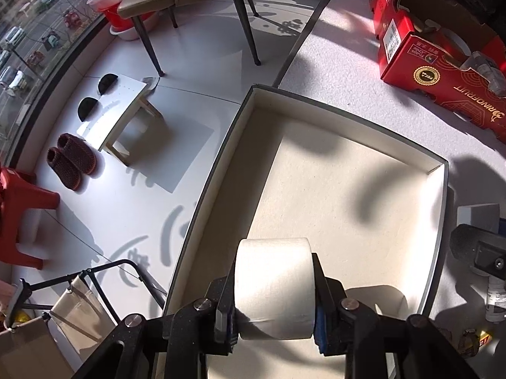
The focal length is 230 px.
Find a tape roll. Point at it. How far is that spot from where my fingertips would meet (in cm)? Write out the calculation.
Where the fingertips would meet: pixel (274, 262), depth ≈ 13.1 cm
Tape roll: pixel (273, 270), depth ≈ 8.4 cm
Forward = object depth - fingertip depth = 8.4 - 13.1 = -4.7 cm
Right of the fingertips ≈ 0.0 cm
Down from the fingertips ≈ -0.9 cm
Distance = √(forward² + right² + down²) = √((-4.7)² + 0.0² + (-0.9)²) = 4.8 cm
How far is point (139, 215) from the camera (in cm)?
72.1
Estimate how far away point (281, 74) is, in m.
0.24
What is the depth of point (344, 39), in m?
0.26
